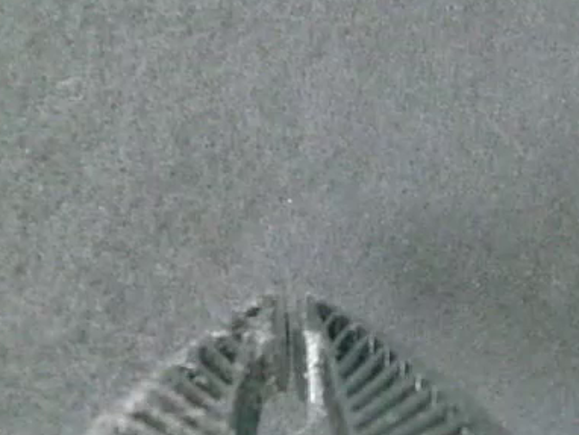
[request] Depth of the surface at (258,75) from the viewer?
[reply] 167 millimeters
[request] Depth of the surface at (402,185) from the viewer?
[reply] 170 millimeters
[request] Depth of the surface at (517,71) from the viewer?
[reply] 170 millimeters
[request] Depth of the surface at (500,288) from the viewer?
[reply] 173 millimeters
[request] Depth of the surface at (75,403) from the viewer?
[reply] 170 millimeters
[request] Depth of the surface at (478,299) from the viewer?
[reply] 173 millimeters
